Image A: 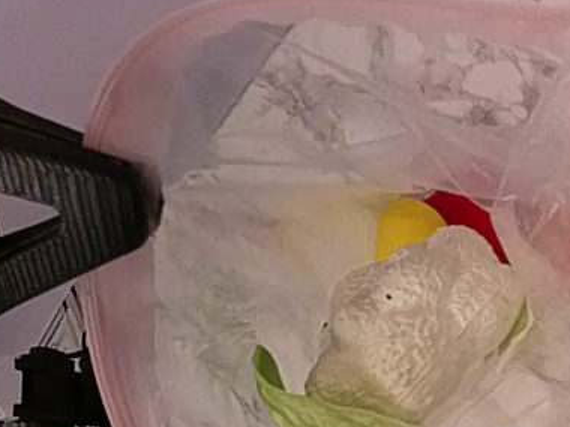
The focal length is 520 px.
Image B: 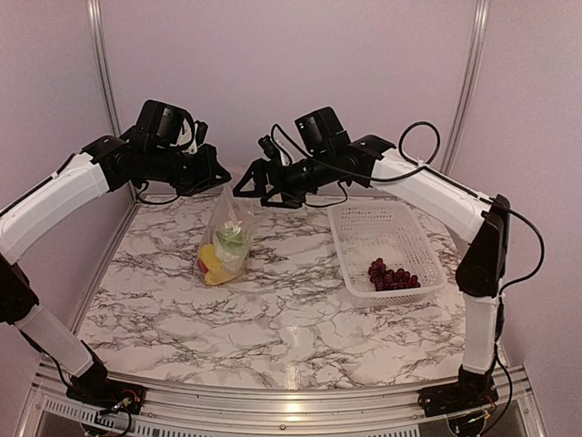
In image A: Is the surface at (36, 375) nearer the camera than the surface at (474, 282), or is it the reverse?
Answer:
the surface at (474, 282)
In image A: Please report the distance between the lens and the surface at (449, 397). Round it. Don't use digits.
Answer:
eight inches
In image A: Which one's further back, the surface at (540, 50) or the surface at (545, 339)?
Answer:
the surface at (540, 50)
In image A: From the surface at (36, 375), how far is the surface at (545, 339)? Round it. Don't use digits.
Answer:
eighteen inches
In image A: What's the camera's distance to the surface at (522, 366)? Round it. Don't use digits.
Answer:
thirteen inches
